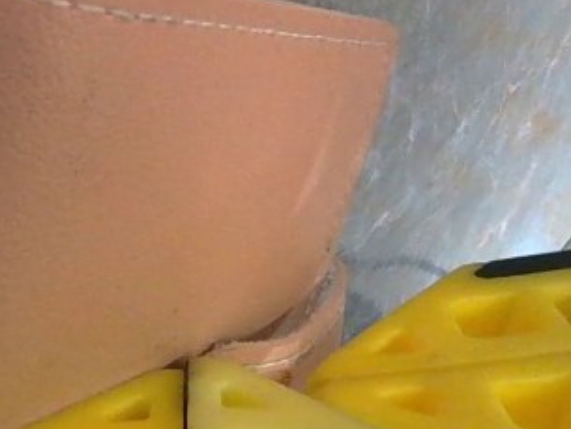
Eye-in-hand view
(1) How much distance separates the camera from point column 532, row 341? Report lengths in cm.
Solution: around 10.0 cm
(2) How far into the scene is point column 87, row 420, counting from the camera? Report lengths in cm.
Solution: around 7.6 cm
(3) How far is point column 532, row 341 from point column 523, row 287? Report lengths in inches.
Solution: around 0.5 in
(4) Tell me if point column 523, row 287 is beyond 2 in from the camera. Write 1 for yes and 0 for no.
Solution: 1
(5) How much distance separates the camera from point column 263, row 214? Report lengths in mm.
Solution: around 92 mm
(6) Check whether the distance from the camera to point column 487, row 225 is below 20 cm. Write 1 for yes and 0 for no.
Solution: 0
